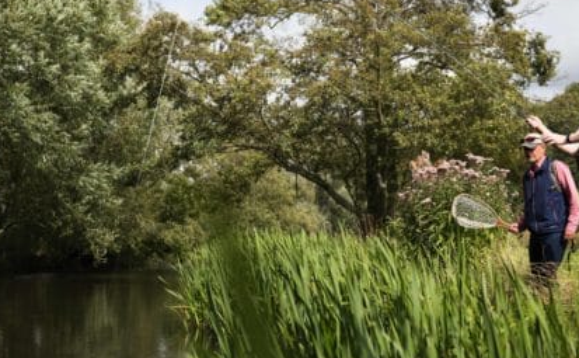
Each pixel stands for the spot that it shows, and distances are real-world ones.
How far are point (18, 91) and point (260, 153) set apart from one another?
6.56m

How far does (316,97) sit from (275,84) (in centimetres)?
105

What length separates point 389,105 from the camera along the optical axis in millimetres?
24537

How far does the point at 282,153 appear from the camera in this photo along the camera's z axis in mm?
25873

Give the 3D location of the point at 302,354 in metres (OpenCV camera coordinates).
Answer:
(0.05, 0.73, 4.08)

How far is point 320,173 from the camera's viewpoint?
2857cm

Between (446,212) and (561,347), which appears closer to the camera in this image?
(561,347)

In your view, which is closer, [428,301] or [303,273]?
[428,301]

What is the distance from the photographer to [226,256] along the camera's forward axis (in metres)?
0.75

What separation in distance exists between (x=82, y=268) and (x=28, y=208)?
534 centimetres

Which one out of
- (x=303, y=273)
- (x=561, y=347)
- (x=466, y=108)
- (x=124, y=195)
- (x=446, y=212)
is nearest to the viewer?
(x=561, y=347)

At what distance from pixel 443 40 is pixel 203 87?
6082mm

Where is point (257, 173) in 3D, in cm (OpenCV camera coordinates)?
(-87, -15, 2677)

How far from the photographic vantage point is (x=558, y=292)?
16.2 feet

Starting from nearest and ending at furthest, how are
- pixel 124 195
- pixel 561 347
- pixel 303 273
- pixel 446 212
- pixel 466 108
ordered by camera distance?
pixel 561 347 < pixel 303 273 < pixel 446 212 < pixel 466 108 < pixel 124 195

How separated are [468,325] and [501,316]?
41 cm

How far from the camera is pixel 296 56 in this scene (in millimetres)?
24768

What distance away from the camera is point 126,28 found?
28365 millimetres

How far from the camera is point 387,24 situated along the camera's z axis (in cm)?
2500

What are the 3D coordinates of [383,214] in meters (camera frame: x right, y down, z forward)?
(2.40, 0.90, 25.09)

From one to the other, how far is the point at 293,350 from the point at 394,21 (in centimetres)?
2064

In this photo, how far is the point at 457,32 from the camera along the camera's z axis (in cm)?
2497
